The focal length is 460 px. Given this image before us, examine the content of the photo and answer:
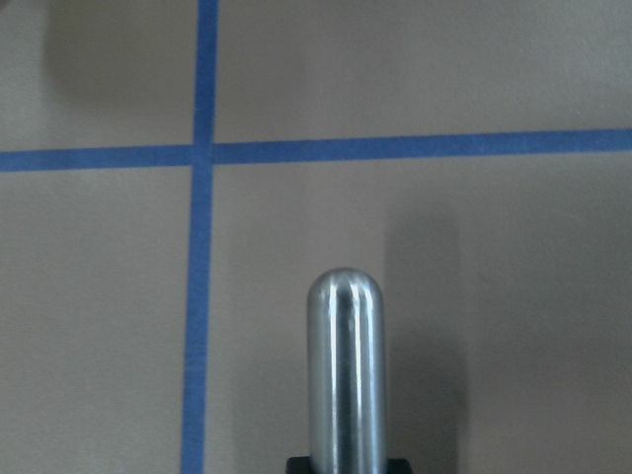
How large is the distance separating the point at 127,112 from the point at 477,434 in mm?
202

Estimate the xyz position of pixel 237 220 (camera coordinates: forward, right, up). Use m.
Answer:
(0.198, -0.034, 0.008)

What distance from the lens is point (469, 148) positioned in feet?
0.632

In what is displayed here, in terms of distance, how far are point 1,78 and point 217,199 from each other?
0.123 metres

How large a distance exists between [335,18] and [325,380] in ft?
0.514

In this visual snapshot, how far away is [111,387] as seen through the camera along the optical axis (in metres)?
0.194

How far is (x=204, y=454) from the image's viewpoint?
0.187 metres

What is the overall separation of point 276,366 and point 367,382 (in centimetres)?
6.4

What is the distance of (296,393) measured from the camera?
186 mm

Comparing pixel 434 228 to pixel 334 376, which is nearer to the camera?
pixel 334 376

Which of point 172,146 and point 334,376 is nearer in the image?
point 334,376

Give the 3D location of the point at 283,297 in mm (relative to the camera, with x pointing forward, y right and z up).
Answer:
(192, -14, -24)

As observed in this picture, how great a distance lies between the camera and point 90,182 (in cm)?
20.6

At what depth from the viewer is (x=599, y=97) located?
19.0 centimetres

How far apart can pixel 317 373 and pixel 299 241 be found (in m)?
0.069

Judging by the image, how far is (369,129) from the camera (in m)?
0.197

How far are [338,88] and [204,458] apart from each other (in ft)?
0.543

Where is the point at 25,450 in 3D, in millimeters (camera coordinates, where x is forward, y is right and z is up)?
(194, -124, -90)

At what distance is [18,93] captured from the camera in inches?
8.48

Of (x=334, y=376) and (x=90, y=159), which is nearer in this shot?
(x=334, y=376)

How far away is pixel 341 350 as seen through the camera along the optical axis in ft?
0.442
